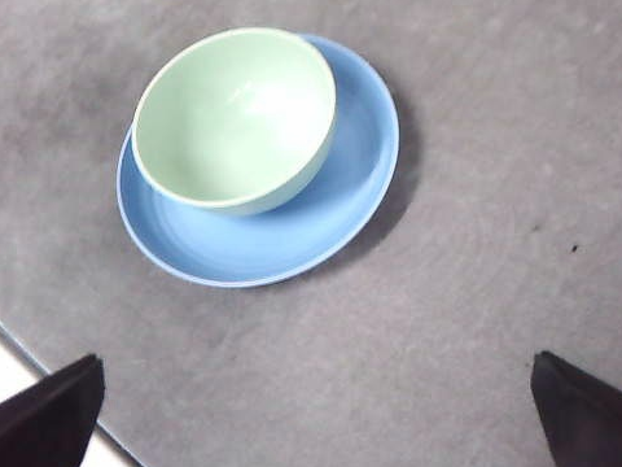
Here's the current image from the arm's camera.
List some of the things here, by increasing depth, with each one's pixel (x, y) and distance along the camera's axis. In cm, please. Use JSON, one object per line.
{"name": "blue plate", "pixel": [192, 244], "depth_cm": 39.7}
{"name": "light green bowl", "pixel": [240, 121], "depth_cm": 42.7}

